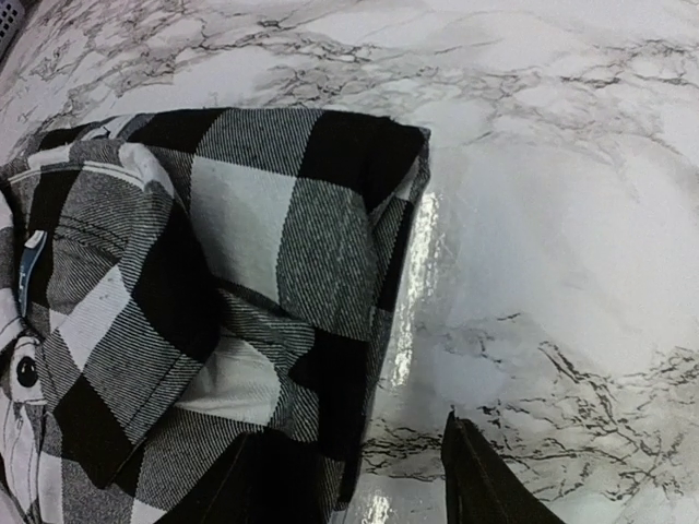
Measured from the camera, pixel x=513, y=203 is 12.5 cm away.
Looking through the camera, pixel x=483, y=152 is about 13.0 cm away.
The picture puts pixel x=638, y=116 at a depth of 11.5 cm.
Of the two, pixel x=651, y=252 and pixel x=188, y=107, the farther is pixel x=188, y=107.
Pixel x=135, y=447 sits 9.6 cm from the camera.
